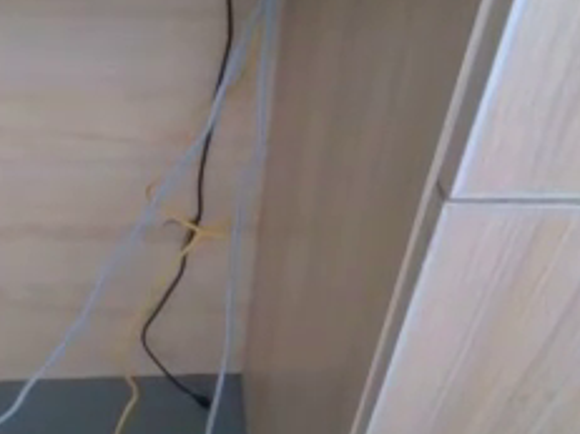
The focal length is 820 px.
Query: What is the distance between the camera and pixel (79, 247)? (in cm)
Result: 105.4 cm.
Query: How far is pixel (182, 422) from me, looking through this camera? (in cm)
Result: 118.2 cm.
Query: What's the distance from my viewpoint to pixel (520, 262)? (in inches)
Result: 18.6 in.
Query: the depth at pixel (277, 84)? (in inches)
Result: 33.8 in.
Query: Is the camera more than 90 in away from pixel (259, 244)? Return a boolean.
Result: False
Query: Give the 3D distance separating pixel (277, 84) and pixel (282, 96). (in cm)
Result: 2.0 cm.
